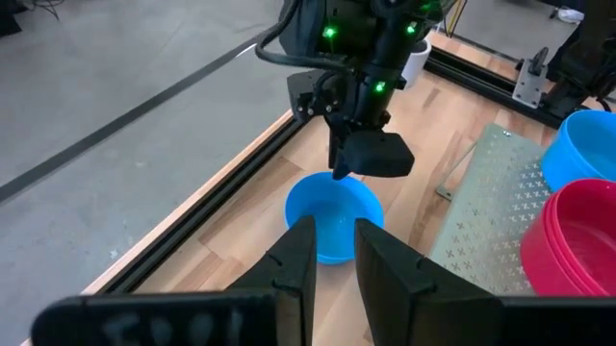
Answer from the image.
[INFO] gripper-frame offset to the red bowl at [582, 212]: right: 8.6 in, down: 2.5 in, forward: 5.5 in
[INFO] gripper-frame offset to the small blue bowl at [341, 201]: right: 1.1 in, down: 4.6 in, forward: 10.9 in
